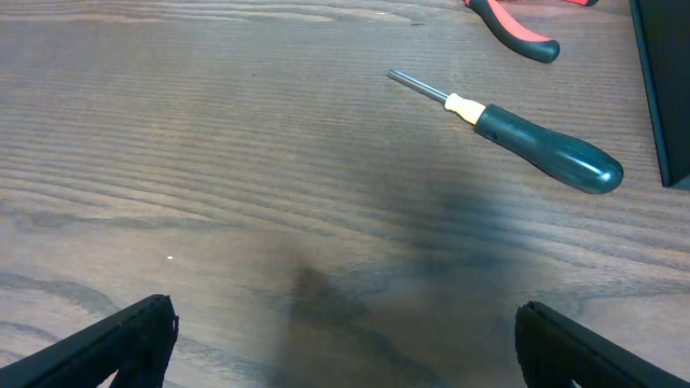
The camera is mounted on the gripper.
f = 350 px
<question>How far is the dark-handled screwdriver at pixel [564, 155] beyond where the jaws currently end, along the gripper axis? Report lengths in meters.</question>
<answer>about 0.100 m</answer>
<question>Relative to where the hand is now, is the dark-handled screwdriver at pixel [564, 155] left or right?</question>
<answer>right</answer>
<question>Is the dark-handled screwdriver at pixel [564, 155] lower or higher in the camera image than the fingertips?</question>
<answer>higher</answer>
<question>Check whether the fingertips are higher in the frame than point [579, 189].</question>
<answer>no</answer>
